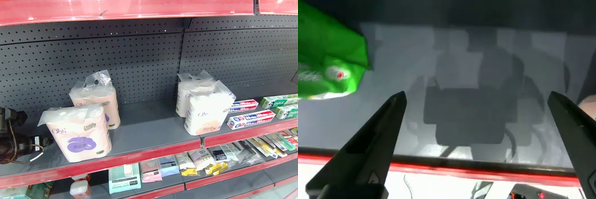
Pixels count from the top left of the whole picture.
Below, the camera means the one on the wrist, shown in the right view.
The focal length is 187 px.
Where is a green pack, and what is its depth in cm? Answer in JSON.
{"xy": [317, 67], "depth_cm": 14.0}
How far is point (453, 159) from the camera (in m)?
0.18
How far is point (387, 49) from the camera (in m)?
0.19
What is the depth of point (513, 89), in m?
0.18
